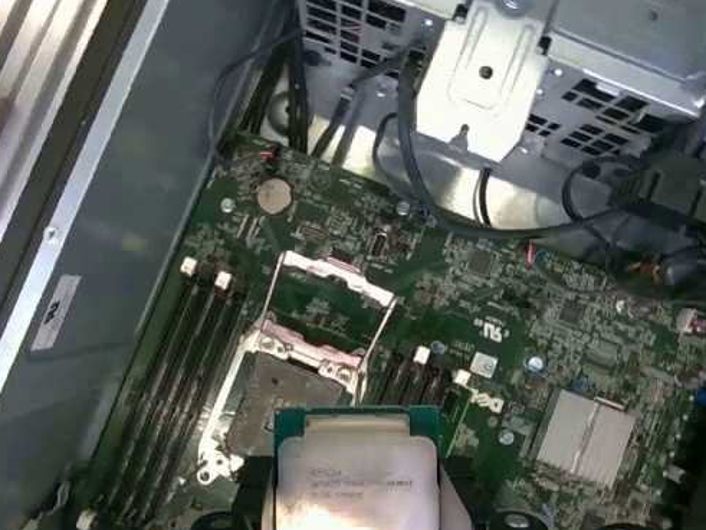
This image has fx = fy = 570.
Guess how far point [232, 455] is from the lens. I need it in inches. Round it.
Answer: Point [232, 455] sits about 12 inches away.
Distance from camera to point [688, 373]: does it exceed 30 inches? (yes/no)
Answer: No.
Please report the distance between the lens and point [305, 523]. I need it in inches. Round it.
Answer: About 6 inches from the camera.
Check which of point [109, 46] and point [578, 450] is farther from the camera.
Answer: Point [578, 450] is the farther one.
